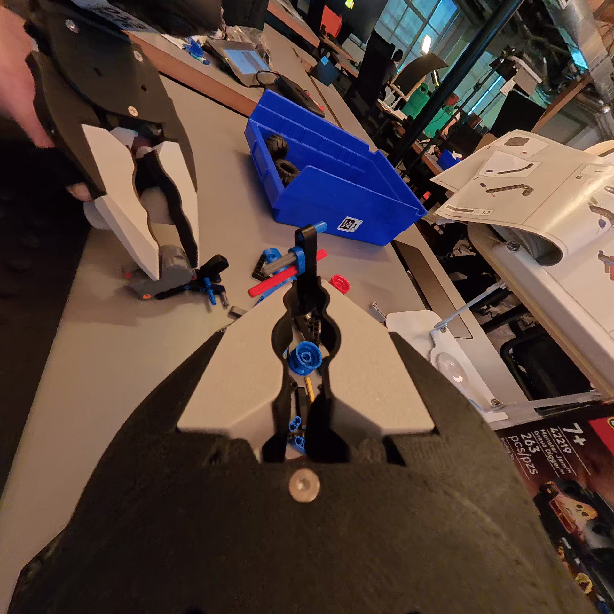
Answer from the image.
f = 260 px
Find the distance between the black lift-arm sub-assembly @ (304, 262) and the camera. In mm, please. 128 millimetres from the camera.
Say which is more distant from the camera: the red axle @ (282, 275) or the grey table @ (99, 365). That would be the grey table.
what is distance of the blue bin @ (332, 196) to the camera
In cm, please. Its depth is about 37.7 centimetres.
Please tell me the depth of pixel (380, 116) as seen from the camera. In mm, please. It's about 2368 millimetres away.
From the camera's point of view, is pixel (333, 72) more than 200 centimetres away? no
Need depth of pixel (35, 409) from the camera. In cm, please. Close to 15.8 centimetres.
